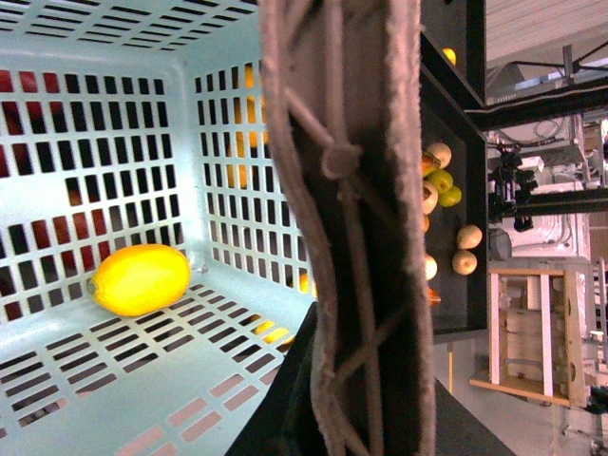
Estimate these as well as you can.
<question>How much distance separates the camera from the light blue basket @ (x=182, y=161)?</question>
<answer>Maybe 34.3 cm.</answer>
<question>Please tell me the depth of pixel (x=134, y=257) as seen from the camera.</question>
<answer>29.7 cm or so.</answer>
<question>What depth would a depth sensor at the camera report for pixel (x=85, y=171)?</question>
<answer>Pixel (x=85, y=171) sits about 28.8 cm away.</answer>
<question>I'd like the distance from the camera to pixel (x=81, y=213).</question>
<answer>It's 29.4 cm away.</answer>
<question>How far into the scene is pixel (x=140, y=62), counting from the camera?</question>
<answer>Approximately 29.7 cm.</answer>
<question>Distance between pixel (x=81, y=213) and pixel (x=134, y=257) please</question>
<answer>Around 5.4 cm, point to point.</answer>
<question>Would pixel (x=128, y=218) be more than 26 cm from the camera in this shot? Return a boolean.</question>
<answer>True</answer>
